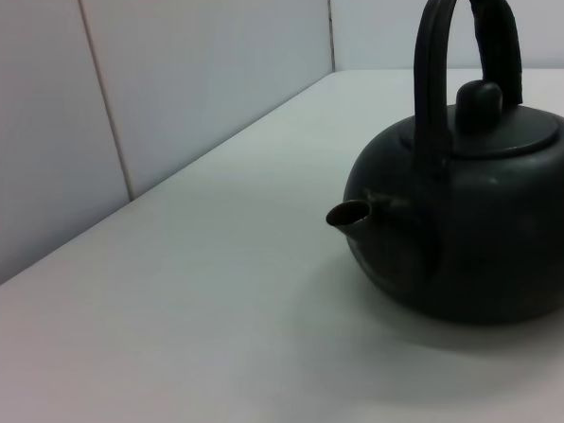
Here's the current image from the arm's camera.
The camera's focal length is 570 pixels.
estimated depth of the teapot seen at (473,224): 24.8 cm
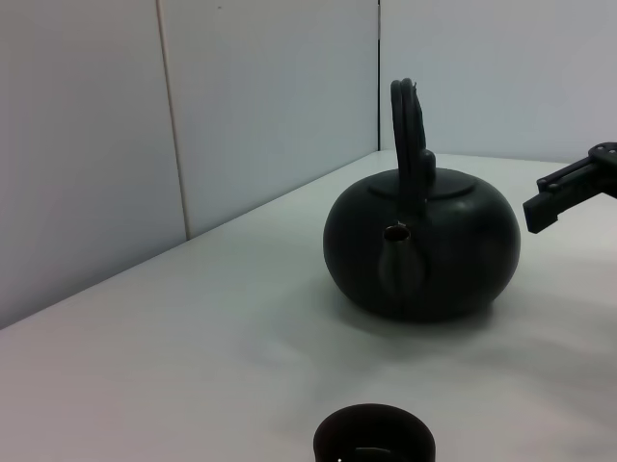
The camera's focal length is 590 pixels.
estimated depth of the teapot seen at (424,249): 34.7 cm
